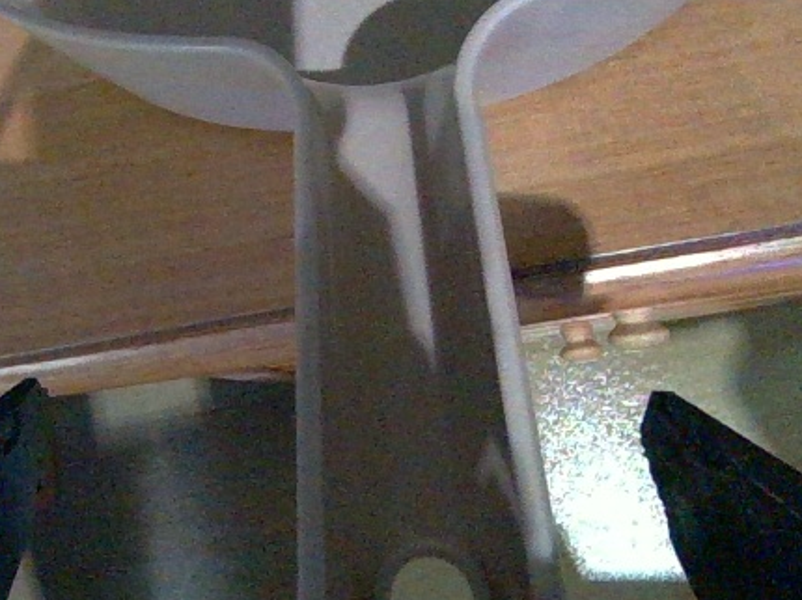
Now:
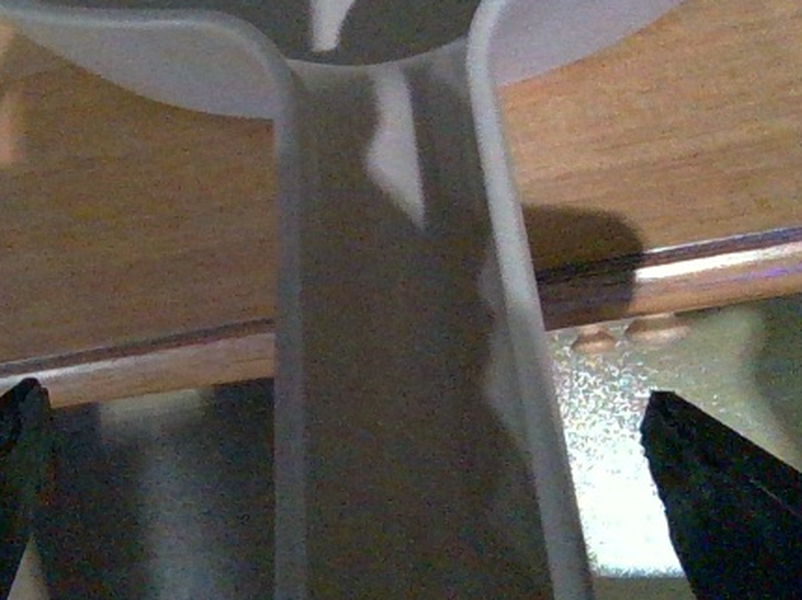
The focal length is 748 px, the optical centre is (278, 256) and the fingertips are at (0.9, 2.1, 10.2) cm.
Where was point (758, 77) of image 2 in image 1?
[716, 99]
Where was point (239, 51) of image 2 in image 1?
[263, 74]
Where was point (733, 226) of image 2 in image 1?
[693, 230]
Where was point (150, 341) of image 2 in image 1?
[170, 331]
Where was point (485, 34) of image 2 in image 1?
[471, 62]
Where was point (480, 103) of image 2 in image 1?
[466, 122]
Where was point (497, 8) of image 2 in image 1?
[482, 39]
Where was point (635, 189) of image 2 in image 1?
[605, 197]
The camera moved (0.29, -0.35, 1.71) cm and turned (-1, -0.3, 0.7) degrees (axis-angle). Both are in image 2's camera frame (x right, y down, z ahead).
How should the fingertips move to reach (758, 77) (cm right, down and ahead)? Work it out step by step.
Match in image 1: (716, 99)
Lens distortion: small
With the camera's turn undone = (716, 99) rotated by (1, 0.3, -0.7) degrees = (721, 79)
Disparity in x = 721 - 758 = -37 px
Pixels from centre = 721 - 278 = 443 px
Depth = (focal length * move right - pixels from centre * move ahead) / disparity = (748 * 0.29 - 443 * 1.71) / (-37) = (216.92 - 757.53) / (-37) = -540.61 / (-37) = 14.6 cm
Right of the camera = (x - centre x) * depth / focal length = (758 - 278) * 14.6 / 748 = 9.4 cm
Down from the camera = (y - centre y) * depth / focal length = (77 - 256) * 14.6 / 748 = -3.5 cm
From the fingertips = (right, down, depth) - fingertips = (9.4, -3.5, 14.6) - (0.9, 2.1, 10.2) = (8.5, -5.6, 4.4) cm
Would closing now pinch that exact spot? no
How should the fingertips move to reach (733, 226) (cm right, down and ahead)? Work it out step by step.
Match in image 1: (693, 230)
Lens distortion: small
With the camera's turn undone = (693, 230) rotated by (1, 0.3, -0.7) degrees = (698, 212)
Disparity in x = 698 - 733 = -35 px
Pixels from centre = 698 - 278 = 420 px
Depth = (focal length * move right - pixels from centre * move ahead) / disparity = (748 * 0.29 - 420 * 1.71) / (-35) = (216.92 - 718.2) / (-35) = -501.28 / (-35) = 14.3 cm
Right of the camera = (x - centre x) * depth / focal length = (733 - 278) * 14.3 / 748 = 8.7 cm
Down from the camera = (y - centre y) * depth / focal length = (226 - 256) * 14.3 / 748 = -0.6 cm
From the fingertips = (right, down, depth) - fingertips = (8.7, -0.6, 14.3) - (0.9, 2.1, 10.2) = (7.8, -2.7, 4.1) cm
Would closing now pinch that exact spot? no
